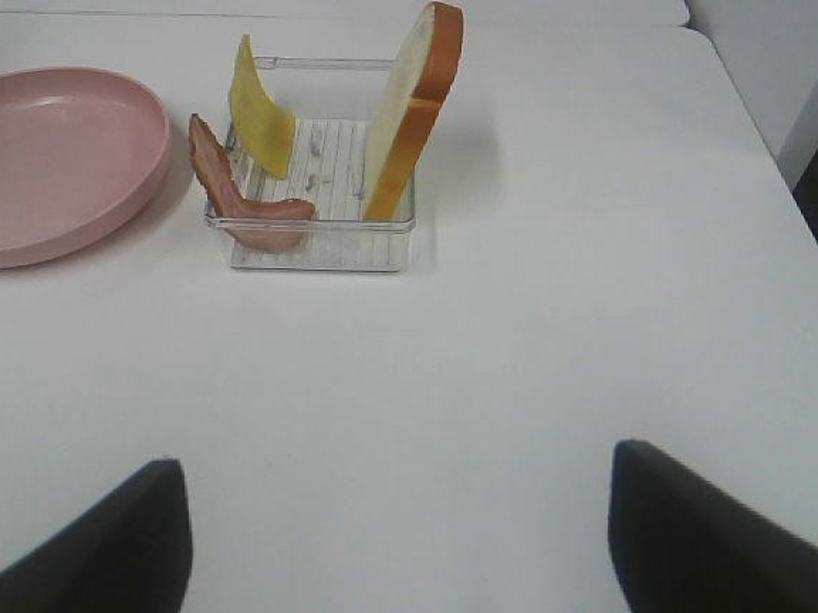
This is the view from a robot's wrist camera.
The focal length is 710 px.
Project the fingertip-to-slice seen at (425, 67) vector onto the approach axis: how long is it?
about 34.3 centimetres
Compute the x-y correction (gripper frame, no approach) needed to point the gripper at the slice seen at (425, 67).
right 2.8 centimetres, then up 5.9 centimetres
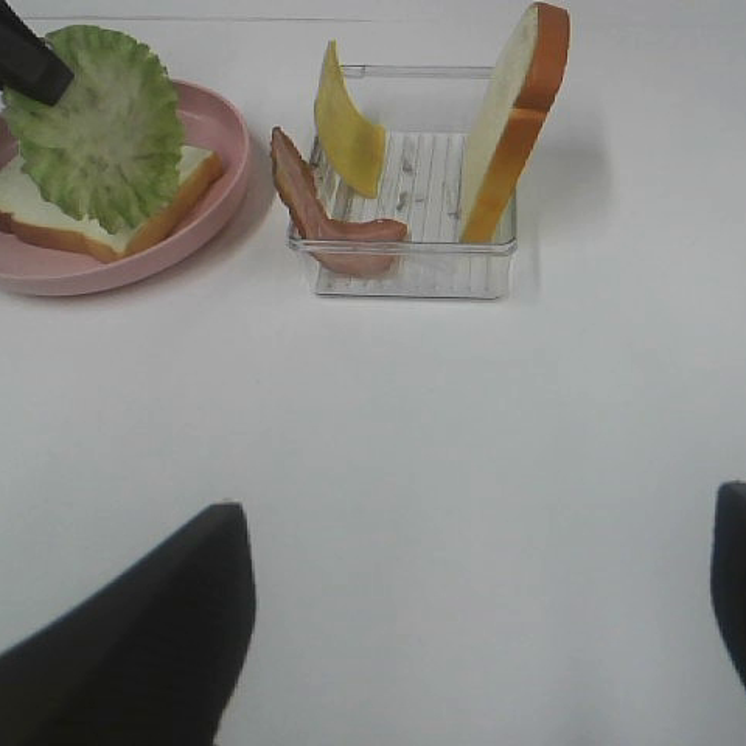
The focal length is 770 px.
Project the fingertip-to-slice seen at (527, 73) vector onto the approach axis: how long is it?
about 34.3 centimetres
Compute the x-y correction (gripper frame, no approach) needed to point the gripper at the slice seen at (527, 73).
right 3.7 centimetres, then up 5.9 centimetres
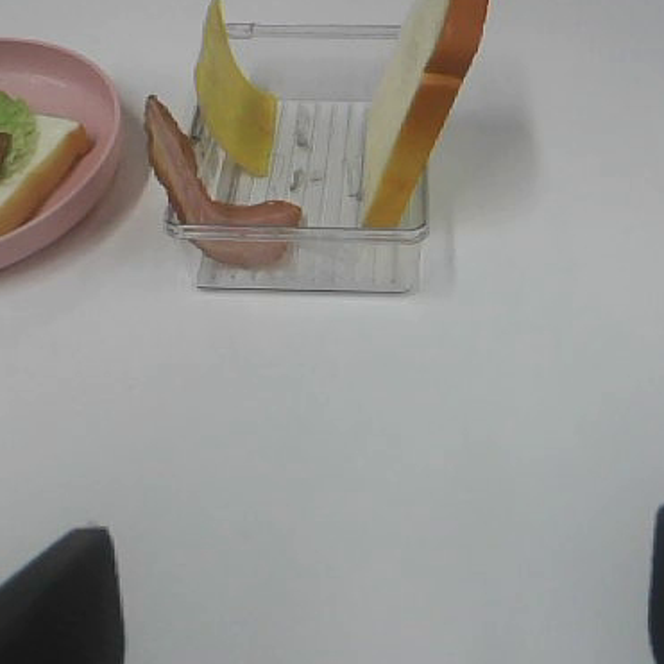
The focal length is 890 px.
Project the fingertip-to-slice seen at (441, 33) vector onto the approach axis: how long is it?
about 34.3 centimetres
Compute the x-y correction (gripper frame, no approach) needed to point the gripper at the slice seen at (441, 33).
right 3.9 centimetres, then up 5.9 centimetres
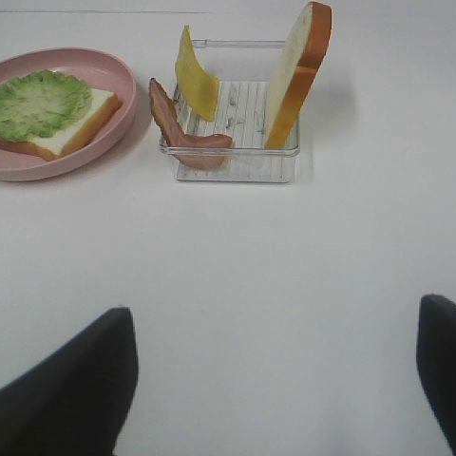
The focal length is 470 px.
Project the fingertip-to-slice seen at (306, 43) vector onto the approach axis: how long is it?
about 34.4 centimetres
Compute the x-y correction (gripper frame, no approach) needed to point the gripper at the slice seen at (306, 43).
right 3.9 centimetres, then up 6.0 centimetres
